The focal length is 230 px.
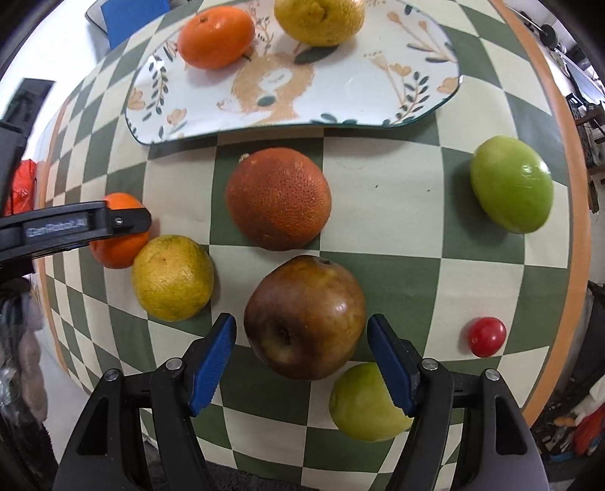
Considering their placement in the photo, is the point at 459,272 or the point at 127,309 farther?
the point at 127,309

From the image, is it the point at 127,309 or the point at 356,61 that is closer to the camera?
the point at 356,61

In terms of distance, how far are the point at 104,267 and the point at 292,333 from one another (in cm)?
23.8

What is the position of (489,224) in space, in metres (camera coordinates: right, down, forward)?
(0.128, -0.022, 0.118)

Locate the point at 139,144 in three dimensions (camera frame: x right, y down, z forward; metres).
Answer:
(-0.156, -0.108, 0.167)

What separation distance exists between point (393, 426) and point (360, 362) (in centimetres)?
5.3

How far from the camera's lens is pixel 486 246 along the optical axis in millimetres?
120

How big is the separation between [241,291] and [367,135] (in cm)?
13.3

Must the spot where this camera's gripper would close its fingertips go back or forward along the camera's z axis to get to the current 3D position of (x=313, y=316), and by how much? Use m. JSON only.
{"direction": "back", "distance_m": 0.043}

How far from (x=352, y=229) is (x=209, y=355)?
105 millimetres

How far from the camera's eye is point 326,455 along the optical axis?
0.522 feet

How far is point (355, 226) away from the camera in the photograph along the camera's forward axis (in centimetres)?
13.8

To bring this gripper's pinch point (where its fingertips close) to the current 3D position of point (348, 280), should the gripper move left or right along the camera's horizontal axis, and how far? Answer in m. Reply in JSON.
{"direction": "right", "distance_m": 0.019}

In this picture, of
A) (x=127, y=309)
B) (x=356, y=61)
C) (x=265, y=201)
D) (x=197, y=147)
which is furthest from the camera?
(x=127, y=309)

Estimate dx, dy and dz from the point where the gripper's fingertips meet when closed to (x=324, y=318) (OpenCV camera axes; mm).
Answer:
(8, -13, -43)

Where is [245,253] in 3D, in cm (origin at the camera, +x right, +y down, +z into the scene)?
(-3.7, -0.2, 15.3)

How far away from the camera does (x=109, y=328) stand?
201 mm

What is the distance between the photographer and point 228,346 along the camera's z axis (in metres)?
0.096

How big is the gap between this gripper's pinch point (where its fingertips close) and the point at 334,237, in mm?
53

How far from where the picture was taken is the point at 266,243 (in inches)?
4.36

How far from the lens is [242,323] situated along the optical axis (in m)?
0.159

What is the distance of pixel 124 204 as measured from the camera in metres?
0.136

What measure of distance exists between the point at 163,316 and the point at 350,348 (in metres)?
0.111

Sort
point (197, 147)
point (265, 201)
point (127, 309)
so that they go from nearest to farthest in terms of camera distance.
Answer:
point (265, 201), point (197, 147), point (127, 309)

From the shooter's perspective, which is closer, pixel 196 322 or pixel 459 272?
pixel 459 272

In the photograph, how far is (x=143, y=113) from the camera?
142 mm
